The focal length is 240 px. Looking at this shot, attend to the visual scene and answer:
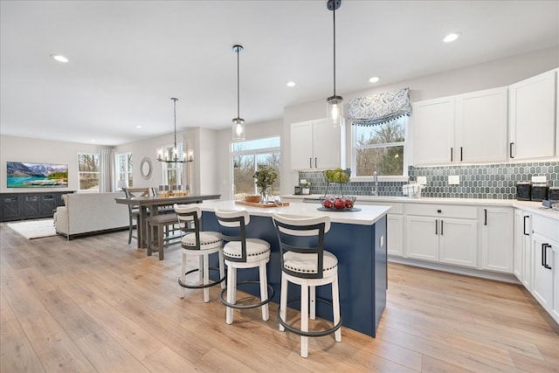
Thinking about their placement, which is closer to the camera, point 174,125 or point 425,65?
point 425,65

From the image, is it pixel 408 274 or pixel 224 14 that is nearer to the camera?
pixel 224 14

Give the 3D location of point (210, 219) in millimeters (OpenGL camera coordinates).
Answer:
(-810, -392, -2848)

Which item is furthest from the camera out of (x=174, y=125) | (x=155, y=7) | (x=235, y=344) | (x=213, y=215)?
(x=174, y=125)

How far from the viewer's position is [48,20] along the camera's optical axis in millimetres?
2320

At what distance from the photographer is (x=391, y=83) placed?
12.7 feet

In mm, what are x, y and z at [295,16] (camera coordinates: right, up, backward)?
(154, 1620, -2293)

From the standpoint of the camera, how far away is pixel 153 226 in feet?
13.5

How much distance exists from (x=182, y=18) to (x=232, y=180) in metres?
4.97

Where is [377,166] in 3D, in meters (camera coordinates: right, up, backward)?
(1.68, 0.34, -4.12)

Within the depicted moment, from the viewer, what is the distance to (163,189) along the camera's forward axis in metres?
5.55

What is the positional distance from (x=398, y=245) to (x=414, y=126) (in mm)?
1726

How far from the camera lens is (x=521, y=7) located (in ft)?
7.23

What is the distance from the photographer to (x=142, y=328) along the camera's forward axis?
6.52 ft

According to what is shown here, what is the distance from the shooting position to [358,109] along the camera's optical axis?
406 centimetres

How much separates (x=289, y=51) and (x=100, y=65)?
2.54 m

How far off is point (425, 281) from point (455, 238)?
0.66 meters

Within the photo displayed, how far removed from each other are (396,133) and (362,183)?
985 millimetres

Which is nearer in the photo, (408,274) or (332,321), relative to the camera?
(332,321)

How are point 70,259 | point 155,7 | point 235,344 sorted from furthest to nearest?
point 70,259, point 155,7, point 235,344

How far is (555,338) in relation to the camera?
5.90 feet

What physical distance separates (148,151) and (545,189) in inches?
382

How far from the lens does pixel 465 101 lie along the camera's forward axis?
10.2 ft
